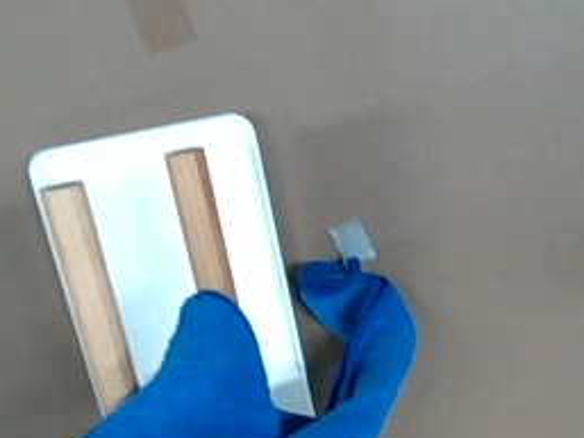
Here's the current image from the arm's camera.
1. What distance separates the surface at [278, 359] from the camera? [centimeters]
44.9 centimeters
2. closer to camera: the surface at [185, 166] or the surface at [114, 119]?
the surface at [185, 166]
3. How far is the surface at [366, 225] from where the picture was taken? [centimeters]
44.6 centimeters
4. In the actual world, the surface at [421, 221] is how far from the surface at [114, 119]? [centimeters]
15.6 centimeters
5. How far is the surface at [278, 359] away from the surface at [185, 166]? [centimeters]
15.9 centimeters
